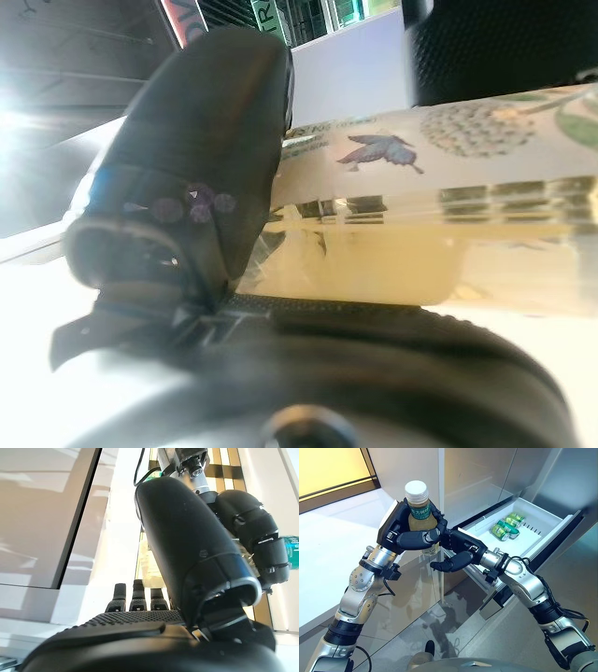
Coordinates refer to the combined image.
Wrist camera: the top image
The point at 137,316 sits 5.5 centimeters from the camera.
